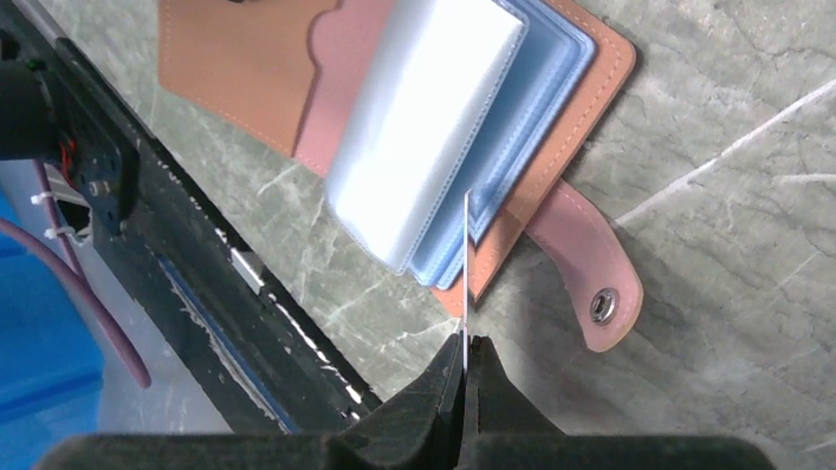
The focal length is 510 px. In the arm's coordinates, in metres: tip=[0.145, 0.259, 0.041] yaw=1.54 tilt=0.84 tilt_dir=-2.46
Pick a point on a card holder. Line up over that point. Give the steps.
Card holder: pixel (449, 40)
Spot straight below the gripper: (530, 315)
Error right in the picture ~ -0.009 m
Error up in the picture ~ 0.083 m
Picture right, in the arm's axes = (cos(yaw), sin(yaw)) = (cos(1.54), sin(1.54)) = (0.031, 1.000)
Picture up, in the arm's axes = (-sin(yaw), cos(yaw)) = (-1.000, 0.031)
Move = error right * picture right + error up * picture up = -0.009 * (0.031, 1.000) + 0.083 * (-1.000, 0.031) = (-0.083, -0.006) m
Target = tip + move = (0.145, 0.259) + (-0.083, -0.006) = (0.062, 0.253) m
Length of the move = sqrt((-0.083)**2 + (-0.006)**2) = 0.083 m
Already lined up (within 0.02 m)? 0.083 >= 0.02, so no
